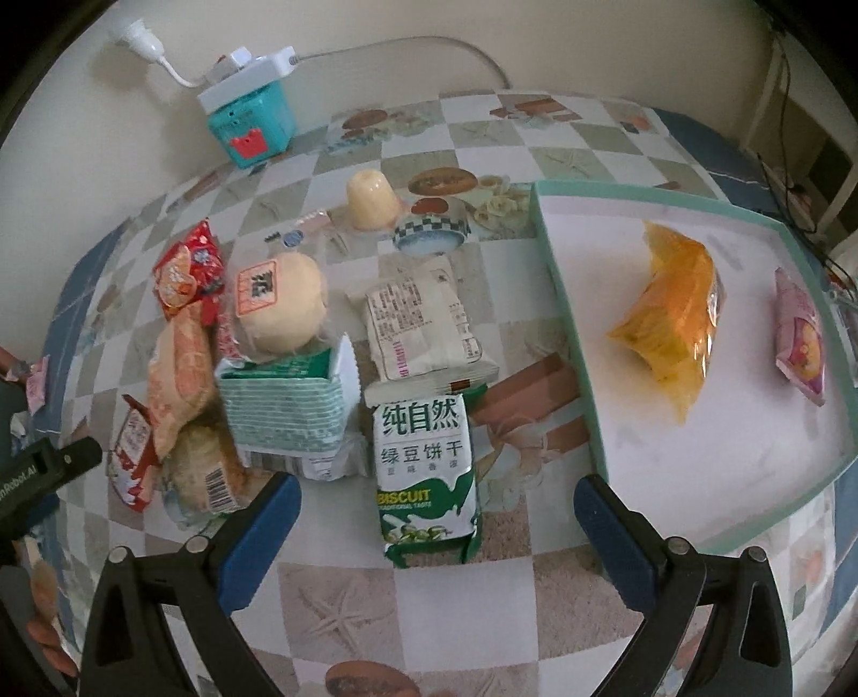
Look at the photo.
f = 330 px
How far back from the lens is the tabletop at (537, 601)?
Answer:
12.5 cm.
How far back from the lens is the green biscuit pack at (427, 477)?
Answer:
12.8 cm.
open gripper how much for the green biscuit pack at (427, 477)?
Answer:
4.0 cm.
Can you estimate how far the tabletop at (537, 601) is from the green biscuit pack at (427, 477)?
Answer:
8.4 cm.
